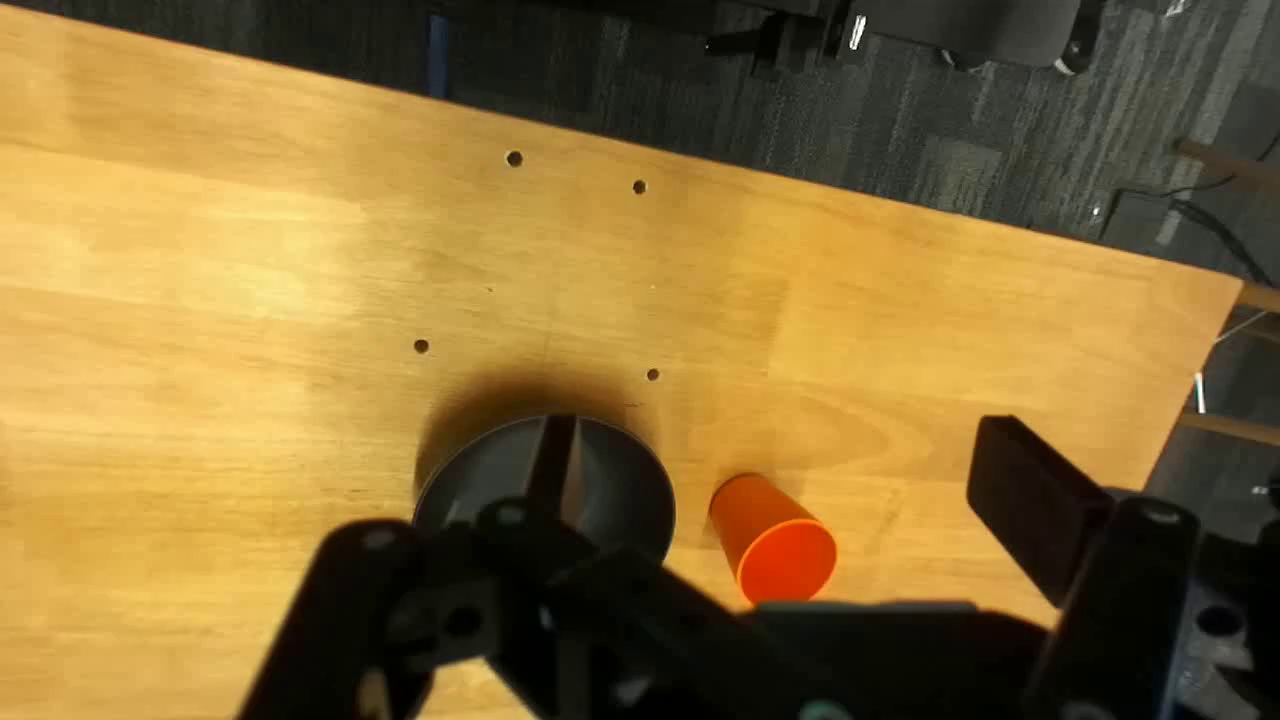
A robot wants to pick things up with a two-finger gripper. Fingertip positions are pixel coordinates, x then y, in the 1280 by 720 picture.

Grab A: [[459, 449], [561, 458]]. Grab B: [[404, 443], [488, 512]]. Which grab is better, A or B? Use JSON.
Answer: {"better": "B", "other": "finger_hits_object"}

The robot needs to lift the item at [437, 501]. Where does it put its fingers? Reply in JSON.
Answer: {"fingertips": [[400, 439], [510, 482]]}

